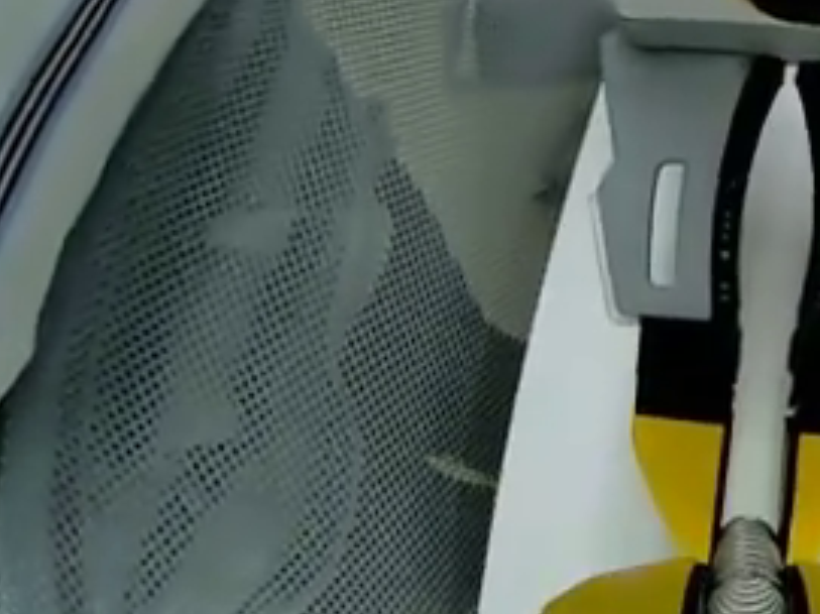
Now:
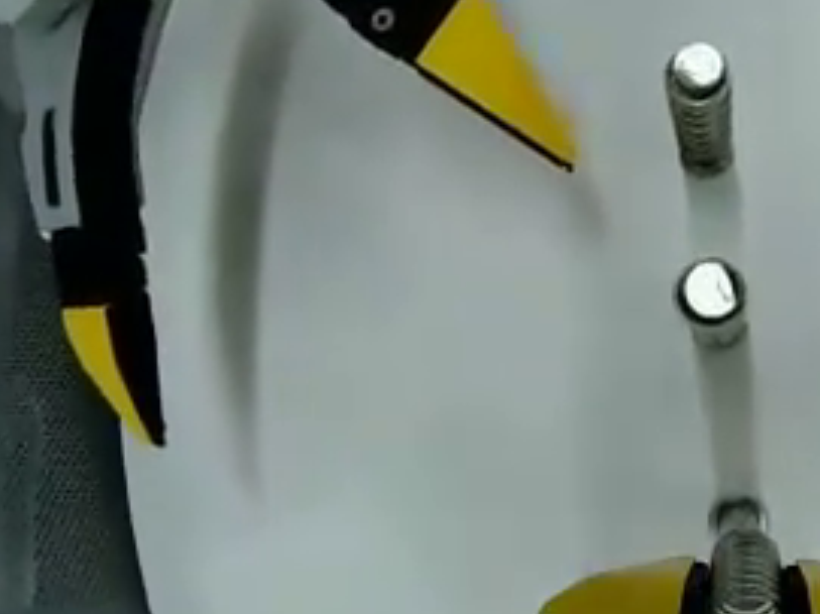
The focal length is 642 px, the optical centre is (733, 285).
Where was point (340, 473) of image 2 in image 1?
out of view
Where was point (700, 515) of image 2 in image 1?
out of view
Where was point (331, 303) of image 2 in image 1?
out of view
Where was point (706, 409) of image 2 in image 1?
out of view
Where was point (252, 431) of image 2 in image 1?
hidden
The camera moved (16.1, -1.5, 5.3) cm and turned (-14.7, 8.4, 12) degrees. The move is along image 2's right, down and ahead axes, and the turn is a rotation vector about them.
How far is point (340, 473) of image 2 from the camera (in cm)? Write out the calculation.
Same point in image 1: out of view, so can't triangulate
Estimated depth ~ 17.5 cm
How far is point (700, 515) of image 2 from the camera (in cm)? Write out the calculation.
Same point in image 1: out of view, so can't triangulate
Estimated depth ~ 17.6 cm
